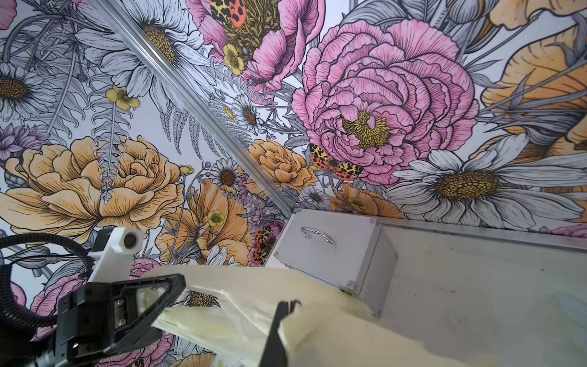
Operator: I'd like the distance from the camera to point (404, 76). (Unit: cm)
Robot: 34.8 cm
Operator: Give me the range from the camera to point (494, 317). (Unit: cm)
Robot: 38.1 cm
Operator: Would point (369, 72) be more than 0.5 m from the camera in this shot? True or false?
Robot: False
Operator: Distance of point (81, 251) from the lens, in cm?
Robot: 25.7 cm
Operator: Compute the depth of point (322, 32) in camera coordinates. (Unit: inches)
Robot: 14.2 in
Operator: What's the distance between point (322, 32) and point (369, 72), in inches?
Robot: 4.0 in
